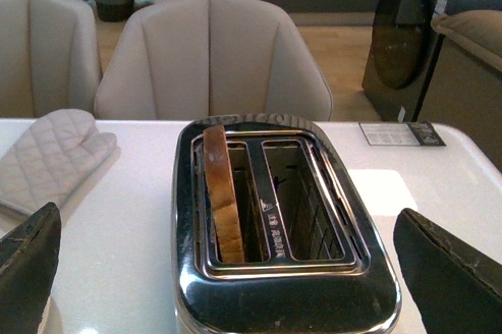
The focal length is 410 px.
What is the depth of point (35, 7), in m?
0.96
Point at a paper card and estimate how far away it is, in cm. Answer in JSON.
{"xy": [402, 133], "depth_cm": 72.8}
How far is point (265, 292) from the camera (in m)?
0.26
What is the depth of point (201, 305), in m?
0.25
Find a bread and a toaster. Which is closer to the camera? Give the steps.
Bread: pixel (221, 190), depth ~ 29.4 cm
Toaster: pixel (284, 286), depth ~ 26.1 cm
Comparison: 26.1 < 29.4
Closer to the camera: toaster
